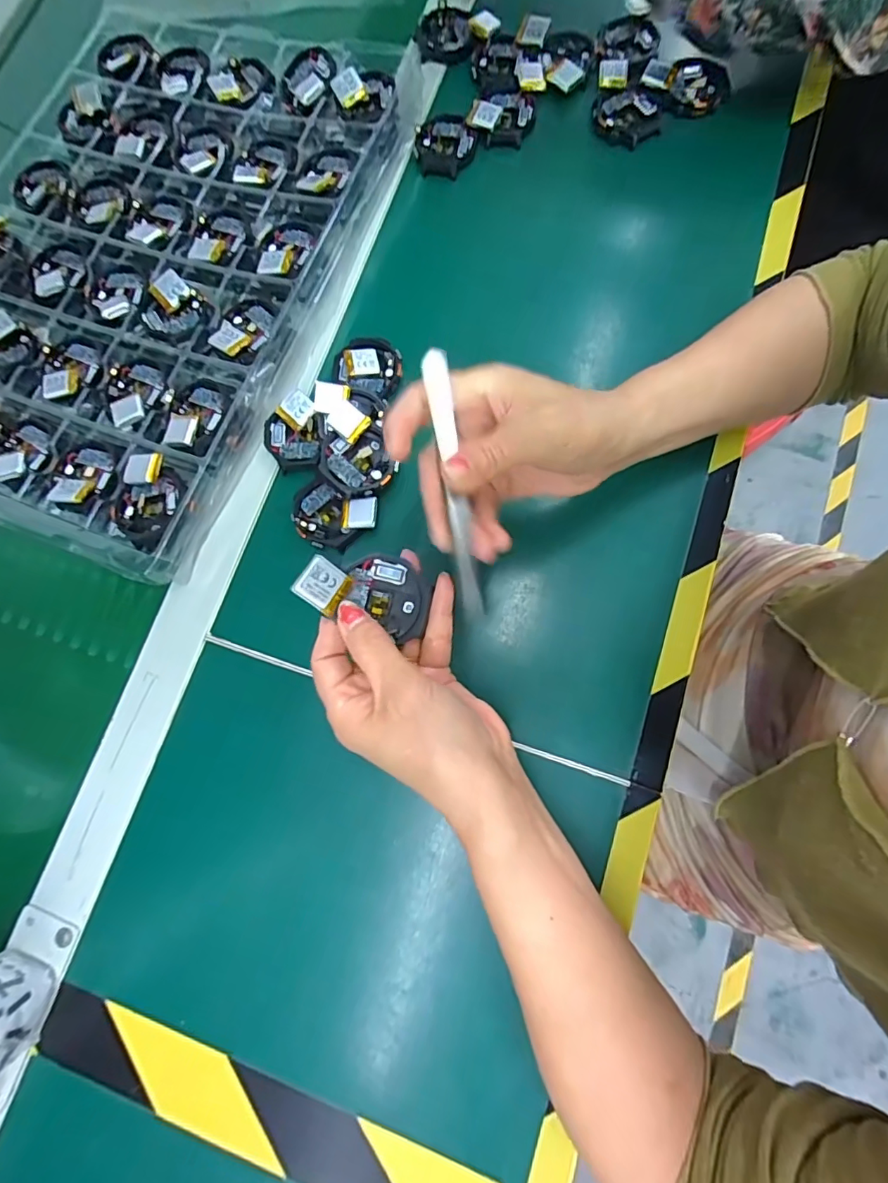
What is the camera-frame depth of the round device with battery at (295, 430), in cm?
35.7
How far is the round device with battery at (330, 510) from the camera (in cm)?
34.3
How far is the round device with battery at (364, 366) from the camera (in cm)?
36.8
